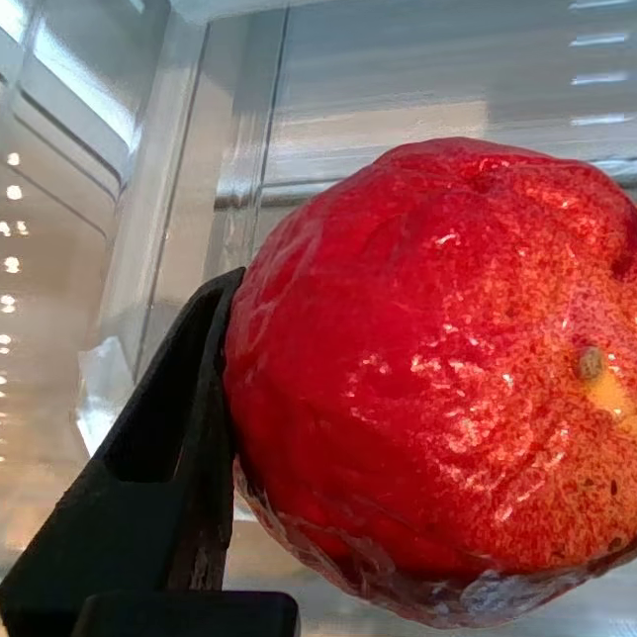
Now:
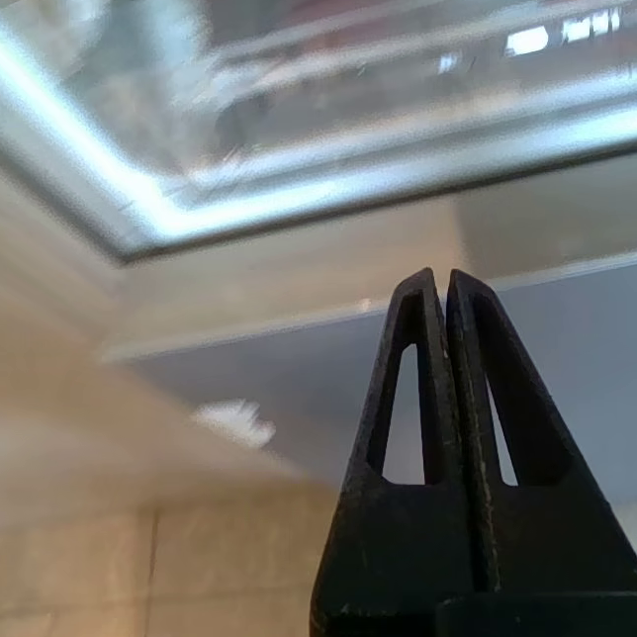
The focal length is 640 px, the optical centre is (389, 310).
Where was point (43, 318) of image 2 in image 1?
[75, 237]
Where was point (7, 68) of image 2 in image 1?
[47, 57]
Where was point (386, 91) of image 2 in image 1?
[376, 101]
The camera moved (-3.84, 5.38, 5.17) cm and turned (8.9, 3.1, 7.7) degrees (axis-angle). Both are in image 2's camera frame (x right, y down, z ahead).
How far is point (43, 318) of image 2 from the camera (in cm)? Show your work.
Match in image 1: (75, 237)
Lens distortion: small
With the camera's turn undone = (75, 237) rotated by (-8.9, -3.1, -7.7) degrees = (31, 382)
Parallax in y = 382 - 318 = 64 px
Pixels from centre = 382 - 310 = 72 px
Depth = (focal length × move down - pixels from centre × move ahead) / parallax = (640 × 5.38 - 72 × 5.17) / 64 = (3443.2 - 372.24) / 64 = 3070.96 / 64 = 48.0 cm
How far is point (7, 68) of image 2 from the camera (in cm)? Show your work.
Match in image 1: (47, 57)
Lens distortion: small
With the camera's turn undone = (47, 57) rotated by (-8.9, -3.1, -7.7) degrees = (-7, 209)
Parallax in y = 209 - 68 = 141 px
Pixels from centre = 209 - 310 = -101 px
Depth = (focal length × move down - pixels from centre × move ahead) / parallax = (640 × 5.38 - (-101) × 5.17) / 141 = (3443.2 - (-522.17)) / 141 = 3965.37 / 141 = 28.1 cm
